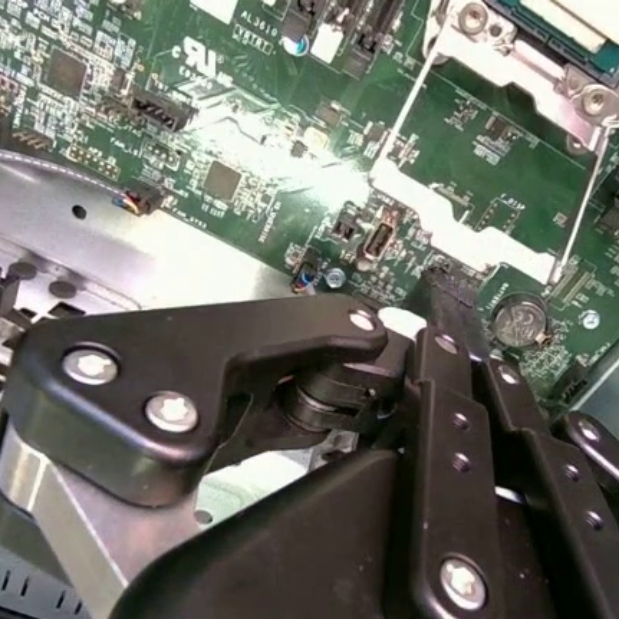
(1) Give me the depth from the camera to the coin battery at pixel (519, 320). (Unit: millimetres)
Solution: 220
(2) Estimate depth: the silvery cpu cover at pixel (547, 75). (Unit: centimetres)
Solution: 17.5
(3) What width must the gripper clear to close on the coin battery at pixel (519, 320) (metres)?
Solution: 0.021
